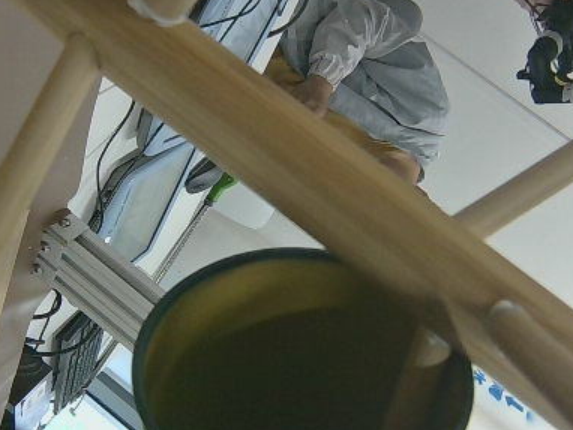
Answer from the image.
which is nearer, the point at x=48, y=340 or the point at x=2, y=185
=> the point at x=2, y=185
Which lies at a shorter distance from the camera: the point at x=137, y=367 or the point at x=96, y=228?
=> the point at x=137, y=367
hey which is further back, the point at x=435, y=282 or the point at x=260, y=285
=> the point at x=260, y=285
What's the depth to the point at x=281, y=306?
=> 19.4 cm
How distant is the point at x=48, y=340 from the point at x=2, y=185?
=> 111.9 cm
